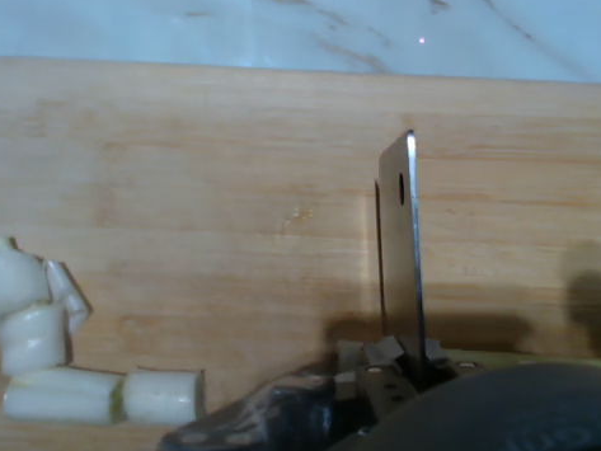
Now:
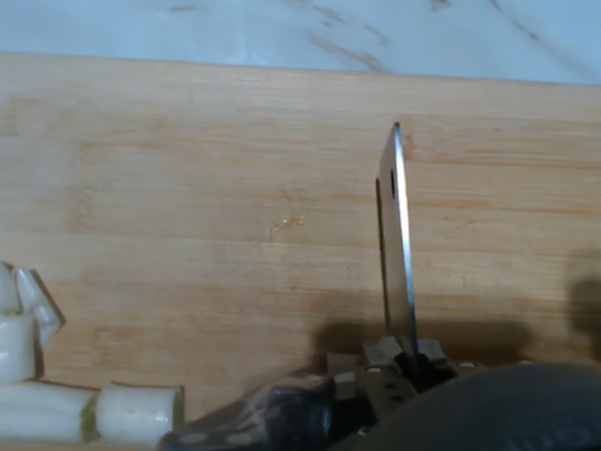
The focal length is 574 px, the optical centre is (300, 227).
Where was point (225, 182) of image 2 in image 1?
[239, 178]
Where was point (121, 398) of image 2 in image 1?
[146, 381]
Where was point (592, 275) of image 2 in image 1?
[588, 264]
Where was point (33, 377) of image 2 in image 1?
[64, 363]
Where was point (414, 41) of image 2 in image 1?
[417, 42]
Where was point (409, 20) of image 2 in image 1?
[412, 23]
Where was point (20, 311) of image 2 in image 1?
[51, 301]
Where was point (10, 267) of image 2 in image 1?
[41, 259]
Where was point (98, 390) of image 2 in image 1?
[125, 374]
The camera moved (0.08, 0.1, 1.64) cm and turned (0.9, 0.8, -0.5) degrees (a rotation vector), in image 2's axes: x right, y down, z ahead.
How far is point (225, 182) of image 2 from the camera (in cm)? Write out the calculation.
In image 1: (239, 178)
Lens distortion: small
Corrected for the turn = (239, 178) rotated by (-0.9, -0.8, 0.5) degrees = (231, 186)
Parallax in x = 231 − 225 = 6 px, too small to triangulate
Depth ≈ 25.5 cm
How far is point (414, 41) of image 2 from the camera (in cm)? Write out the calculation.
In image 1: (417, 42)
Lens distortion: small
Corrected for the turn = (417, 42) rotated by (-0.9, -0.8, 0.5) degrees = (410, 53)
Parallax in y = 53 − 41 = 12 px
Pixels from centre = 53 − 227 = -174 px
Depth = (focal length × move down − pixels from centre × move ahead) ÷ parallax = (574 × 0.1 − (-174) × 1.64) ÷ 12 = (57.4 − (-285.36)) ÷ 12 = 342.76 ÷ 12 = 28.6 cm
